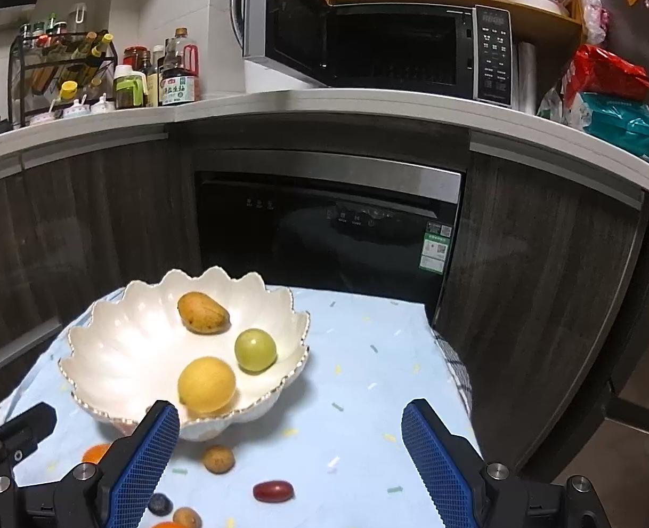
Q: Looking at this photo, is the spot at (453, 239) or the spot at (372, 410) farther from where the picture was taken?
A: the spot at (453, 239)
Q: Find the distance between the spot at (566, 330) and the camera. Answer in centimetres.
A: 44.7 cm
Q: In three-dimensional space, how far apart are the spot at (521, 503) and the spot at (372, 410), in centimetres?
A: 27.7 cm
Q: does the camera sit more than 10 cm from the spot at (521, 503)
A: no
